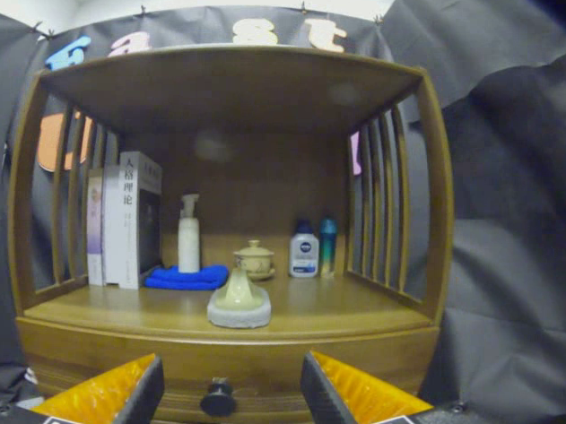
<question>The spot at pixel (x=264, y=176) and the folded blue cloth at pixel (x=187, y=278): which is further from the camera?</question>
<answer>the spot at pixel (x=264, y=176)</answer>
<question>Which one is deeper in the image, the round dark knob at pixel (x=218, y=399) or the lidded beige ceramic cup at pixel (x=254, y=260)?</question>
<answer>the lidded beige ceramic cup</answer>
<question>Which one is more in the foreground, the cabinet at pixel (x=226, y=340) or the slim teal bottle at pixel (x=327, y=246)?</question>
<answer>the cabinet</answer>
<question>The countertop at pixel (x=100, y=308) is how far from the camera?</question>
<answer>approx. 29.6 cm</answer>
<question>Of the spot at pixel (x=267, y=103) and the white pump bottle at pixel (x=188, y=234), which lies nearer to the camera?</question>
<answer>the spot at pixel (x=267, y=103)</answer>
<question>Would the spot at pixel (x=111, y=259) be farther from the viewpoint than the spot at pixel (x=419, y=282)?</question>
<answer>no</answer>
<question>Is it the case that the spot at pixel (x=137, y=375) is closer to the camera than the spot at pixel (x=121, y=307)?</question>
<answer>yes</answer>
